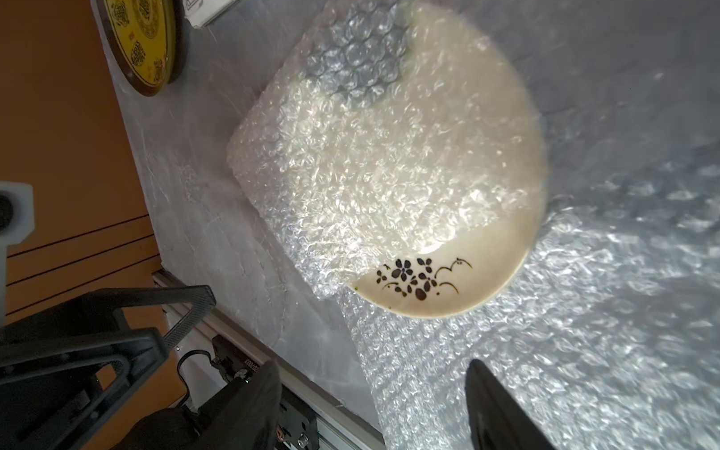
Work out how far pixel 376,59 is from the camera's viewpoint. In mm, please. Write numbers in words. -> One hundred fifty-five millimetres.
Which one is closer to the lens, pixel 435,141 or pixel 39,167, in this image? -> Pixel 435,141.
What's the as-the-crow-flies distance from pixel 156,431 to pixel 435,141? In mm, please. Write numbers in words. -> Three hundred eighty-four millimetres.
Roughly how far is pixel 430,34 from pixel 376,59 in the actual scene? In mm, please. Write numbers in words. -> Thirty-one millimetres.
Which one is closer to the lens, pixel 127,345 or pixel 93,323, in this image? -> Pixel 127,345.
